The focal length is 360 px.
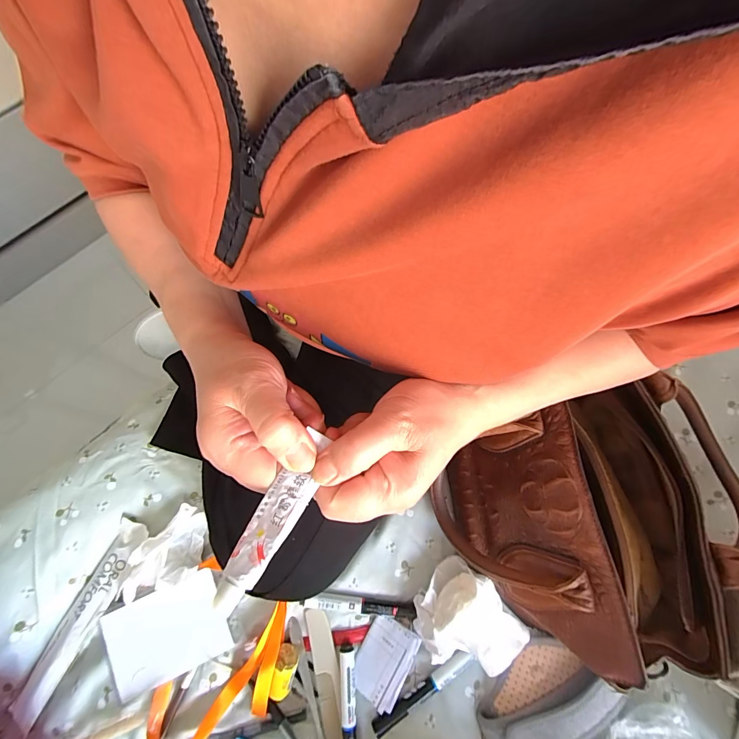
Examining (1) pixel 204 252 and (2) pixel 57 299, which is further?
(2) pixel 57 299

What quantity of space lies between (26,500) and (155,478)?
0.14 m

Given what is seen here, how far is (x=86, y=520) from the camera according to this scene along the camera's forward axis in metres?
0.42

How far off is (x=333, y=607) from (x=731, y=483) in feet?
1.51

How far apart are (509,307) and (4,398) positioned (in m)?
1.67

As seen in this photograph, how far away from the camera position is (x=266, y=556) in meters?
0.17

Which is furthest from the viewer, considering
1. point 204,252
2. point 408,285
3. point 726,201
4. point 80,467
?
point 80,467

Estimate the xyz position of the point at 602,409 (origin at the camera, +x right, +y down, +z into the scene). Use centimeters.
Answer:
(27.2, 4.7, 42.1)

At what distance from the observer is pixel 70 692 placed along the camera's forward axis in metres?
0.39

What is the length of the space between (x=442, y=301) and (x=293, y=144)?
9.6 centimetres

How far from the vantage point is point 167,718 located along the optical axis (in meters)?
0.38

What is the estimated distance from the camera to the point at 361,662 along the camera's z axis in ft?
1.32

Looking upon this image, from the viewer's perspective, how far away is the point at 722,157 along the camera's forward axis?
10.5 centimetres

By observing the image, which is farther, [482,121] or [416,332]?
[416,332]

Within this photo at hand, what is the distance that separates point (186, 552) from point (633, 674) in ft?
1.50

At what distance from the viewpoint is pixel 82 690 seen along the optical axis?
38.5 centimetres

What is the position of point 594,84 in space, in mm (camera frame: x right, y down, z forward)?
(66, -83, 106)

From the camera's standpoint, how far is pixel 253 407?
19.6cm

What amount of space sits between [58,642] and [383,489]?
46.8 centimetres

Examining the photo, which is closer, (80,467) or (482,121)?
(482,121)

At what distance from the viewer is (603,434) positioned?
412mm

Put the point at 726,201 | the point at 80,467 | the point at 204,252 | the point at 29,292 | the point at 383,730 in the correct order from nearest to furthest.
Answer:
the point at 726,201 → the point at 204,252 → the point at 383,730 → the point at 80,467 → the point at 29,292

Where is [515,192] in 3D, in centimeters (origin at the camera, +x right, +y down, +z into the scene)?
(5.0, -6.0, 12.3)
